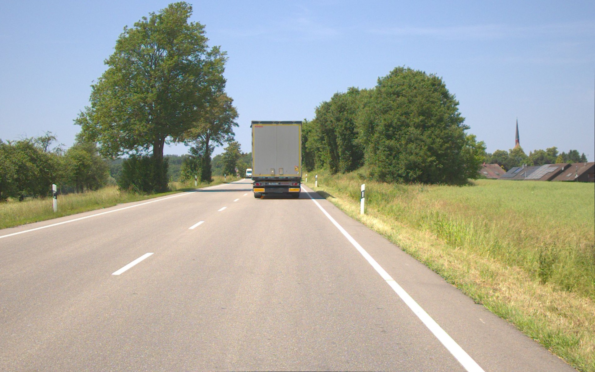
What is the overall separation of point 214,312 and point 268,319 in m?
0.76

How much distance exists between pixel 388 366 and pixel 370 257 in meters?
10.1

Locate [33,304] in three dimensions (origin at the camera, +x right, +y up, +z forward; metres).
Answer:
(-2.94, -1.36, 11.87)

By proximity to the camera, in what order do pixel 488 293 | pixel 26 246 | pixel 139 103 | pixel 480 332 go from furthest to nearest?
pixel 139 103 > pixel 26 246 > pixel 488 293 > pixel 480 332

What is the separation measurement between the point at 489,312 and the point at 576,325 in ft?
3.02

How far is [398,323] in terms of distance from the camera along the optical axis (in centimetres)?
1070

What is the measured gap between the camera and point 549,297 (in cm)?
1409

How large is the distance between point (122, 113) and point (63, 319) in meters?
63.3

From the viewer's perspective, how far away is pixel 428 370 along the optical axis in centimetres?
810

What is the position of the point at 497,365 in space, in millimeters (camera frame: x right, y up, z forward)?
(1602, -1440, 8406)

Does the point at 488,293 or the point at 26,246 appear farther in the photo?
the point at 26,246

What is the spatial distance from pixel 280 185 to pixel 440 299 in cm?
4192

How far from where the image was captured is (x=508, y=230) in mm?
24014

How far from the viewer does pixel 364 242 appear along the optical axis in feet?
72.5

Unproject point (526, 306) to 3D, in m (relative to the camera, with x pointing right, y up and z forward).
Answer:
(2.61, -1.39, 12.00)

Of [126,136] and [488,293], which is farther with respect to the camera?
[126,136]

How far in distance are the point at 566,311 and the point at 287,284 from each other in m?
3.80

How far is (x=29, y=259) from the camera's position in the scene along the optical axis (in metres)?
17.7

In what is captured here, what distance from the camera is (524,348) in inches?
361

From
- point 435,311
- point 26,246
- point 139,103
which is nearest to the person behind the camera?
point 435,311

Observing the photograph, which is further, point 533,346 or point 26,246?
point 26,246

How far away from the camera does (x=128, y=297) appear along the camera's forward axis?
12551mm

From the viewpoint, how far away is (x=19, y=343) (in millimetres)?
9314
